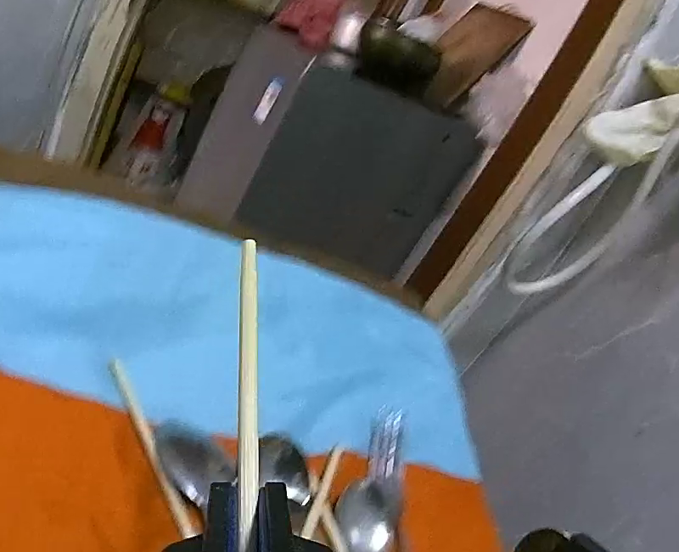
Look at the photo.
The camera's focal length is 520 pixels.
[INFO] the spot at column 657, row 126 to the grey cabinet located at column 349, row 167 straight line: 0.68 meters
